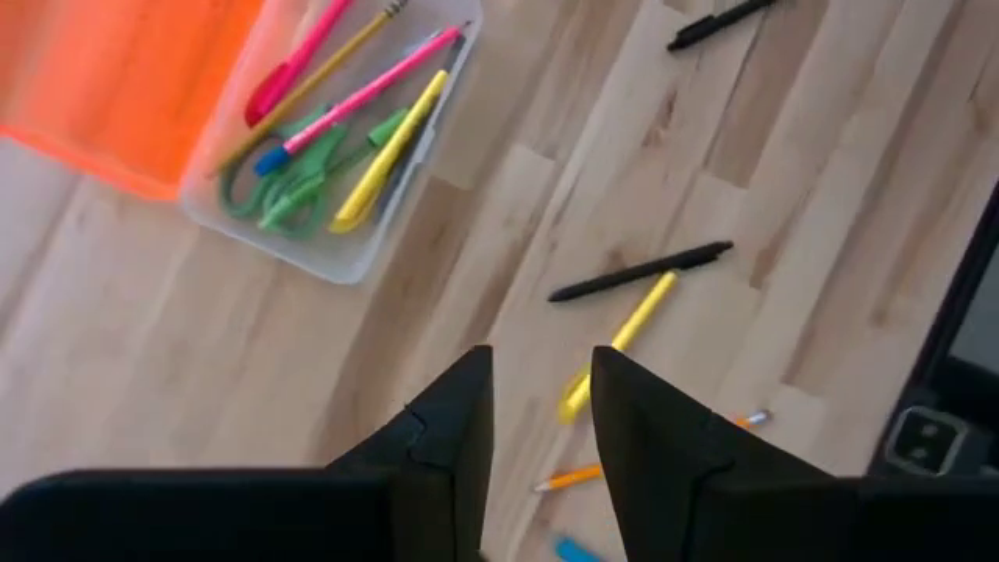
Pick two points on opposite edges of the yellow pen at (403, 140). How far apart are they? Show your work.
Real span ≈ 13.4 cm
Endpoints: (338, 233), (447, 78)
Apparent span = √((447 − 338)² + (233 − 78)²) = 189 px
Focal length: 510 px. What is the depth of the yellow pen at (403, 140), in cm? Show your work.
Depth = focal length × real span / apparent span = 510 × 13.4 / 189 = 36.2 cm
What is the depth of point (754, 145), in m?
0.39
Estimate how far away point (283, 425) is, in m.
0.37
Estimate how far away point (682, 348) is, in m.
0.39
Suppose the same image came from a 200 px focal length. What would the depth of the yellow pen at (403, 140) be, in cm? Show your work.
Depth = focal length × real span / apparent span = 200 × 13.4 / 189 = 14.2 cm
